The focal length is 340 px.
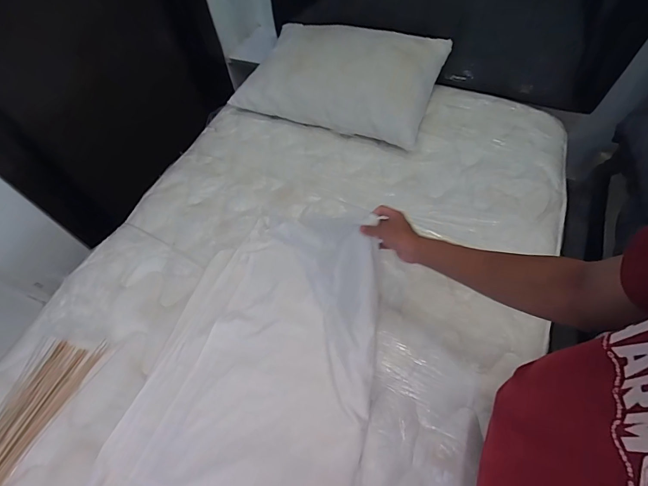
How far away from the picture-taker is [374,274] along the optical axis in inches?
28.07

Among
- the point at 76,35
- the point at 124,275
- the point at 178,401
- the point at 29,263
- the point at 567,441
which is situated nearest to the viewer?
the point at 567,441

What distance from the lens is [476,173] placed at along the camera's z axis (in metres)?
0.98

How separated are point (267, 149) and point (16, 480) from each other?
957mm

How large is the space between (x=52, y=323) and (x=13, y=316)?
3.200ft

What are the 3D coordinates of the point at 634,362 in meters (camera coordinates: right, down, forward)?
(0.248, 0.096, 0.273)

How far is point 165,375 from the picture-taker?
0.73m

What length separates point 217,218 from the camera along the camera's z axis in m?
0.97

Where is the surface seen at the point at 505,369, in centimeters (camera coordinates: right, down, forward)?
(37.1, 25.9, 70.0)

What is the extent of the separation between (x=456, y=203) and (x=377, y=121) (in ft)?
1.11

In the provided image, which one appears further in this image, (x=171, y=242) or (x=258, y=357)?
(x=171, y=242)

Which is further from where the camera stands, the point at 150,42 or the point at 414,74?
the point at 150,42

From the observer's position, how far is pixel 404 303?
31.84 inches

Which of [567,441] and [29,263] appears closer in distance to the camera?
[567,441]

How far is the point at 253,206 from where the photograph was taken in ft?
3.19

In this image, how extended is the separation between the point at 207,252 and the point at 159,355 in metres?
0.28

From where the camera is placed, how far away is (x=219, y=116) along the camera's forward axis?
3.852ft

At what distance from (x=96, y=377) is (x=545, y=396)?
837 mm

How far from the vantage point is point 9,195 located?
37.10 inches

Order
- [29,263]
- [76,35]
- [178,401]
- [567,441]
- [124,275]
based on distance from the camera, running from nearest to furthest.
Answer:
[567,441] < [178,401] < [124,275] < [29,263] < [76,35]

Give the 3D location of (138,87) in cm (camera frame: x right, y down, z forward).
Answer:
(-78.6, -65.7, 144.8)

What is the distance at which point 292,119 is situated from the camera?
112.4 centimetres

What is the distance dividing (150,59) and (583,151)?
6.131ft
